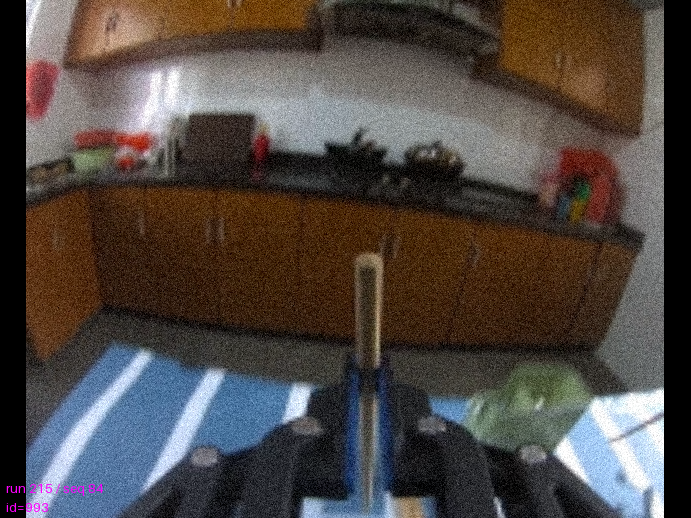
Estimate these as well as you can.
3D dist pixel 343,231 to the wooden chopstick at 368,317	1.29 m
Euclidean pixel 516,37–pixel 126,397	1.97 m
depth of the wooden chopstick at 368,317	0.10 m
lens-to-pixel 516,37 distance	1.23 m
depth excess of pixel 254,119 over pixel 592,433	1.37 m
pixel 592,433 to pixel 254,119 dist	1.98 m
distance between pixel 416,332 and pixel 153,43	2.07 m
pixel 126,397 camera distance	0.36 m
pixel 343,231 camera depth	1.38 m
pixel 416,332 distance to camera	1.57 m
